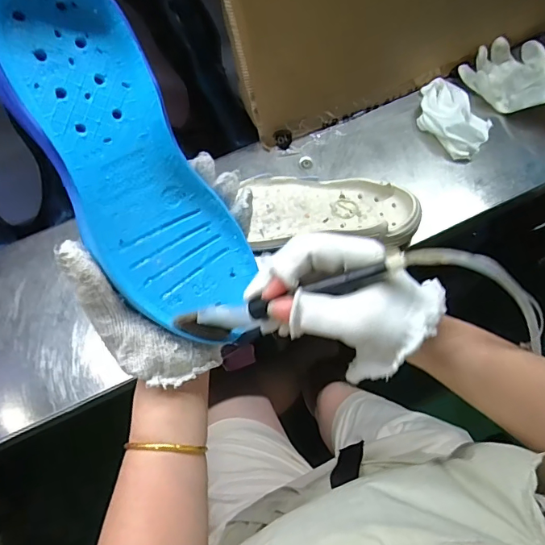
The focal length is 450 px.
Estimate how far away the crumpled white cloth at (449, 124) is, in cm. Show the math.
Endpoints: (419, 90), (481, 145)
True size ≈ 11.6 cm
Size in the image = √((481 - 419)² + (145 - 90)²) = 83 px
Distance = focal length × true size / size in the image = 450 × 11.6 / 83 = 62.9 cm
